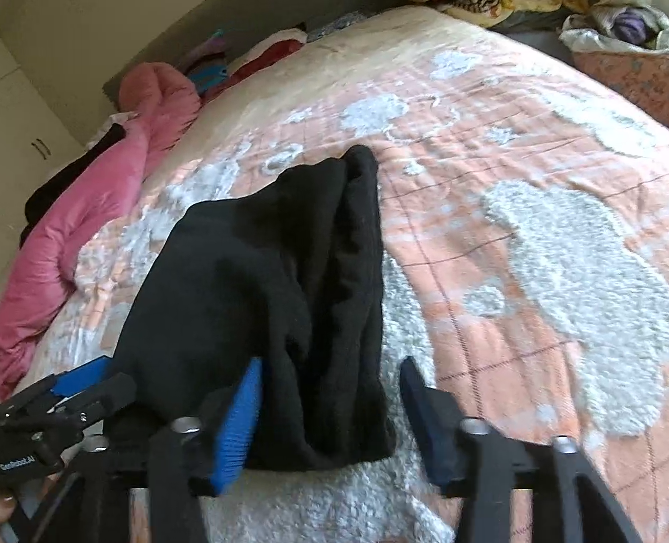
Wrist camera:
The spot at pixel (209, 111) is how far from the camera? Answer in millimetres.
1158 mm or so.
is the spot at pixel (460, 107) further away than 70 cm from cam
nope
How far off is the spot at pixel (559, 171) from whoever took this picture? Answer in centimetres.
I'd say 18.7 cm.
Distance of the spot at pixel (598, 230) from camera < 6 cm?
nope
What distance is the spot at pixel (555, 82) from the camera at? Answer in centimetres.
26.3 cm, roughly.
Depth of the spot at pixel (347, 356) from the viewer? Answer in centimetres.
It's 13.3 cm away.
